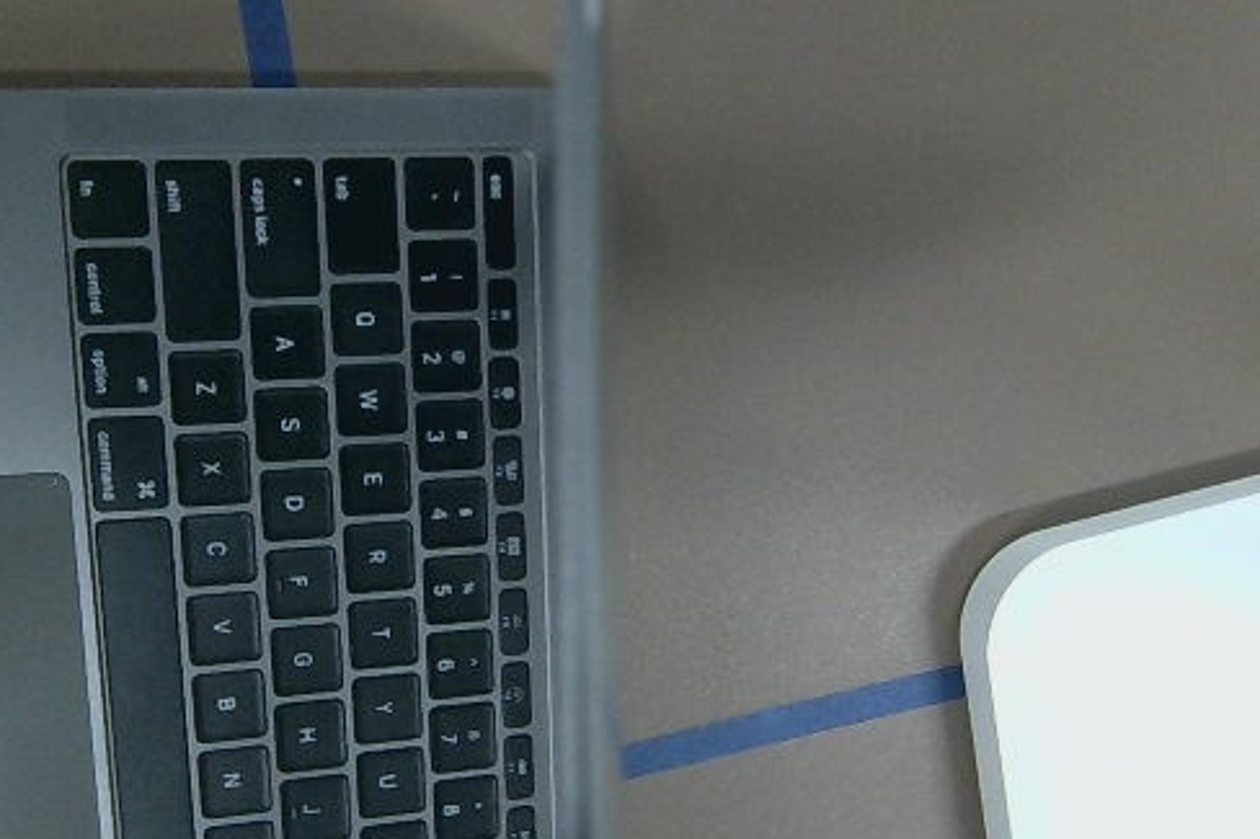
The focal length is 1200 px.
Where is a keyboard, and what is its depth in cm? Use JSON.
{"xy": [303, 339], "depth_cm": 28.4}
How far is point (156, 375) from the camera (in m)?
0.279
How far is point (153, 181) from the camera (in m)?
0.274
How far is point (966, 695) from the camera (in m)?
0.333
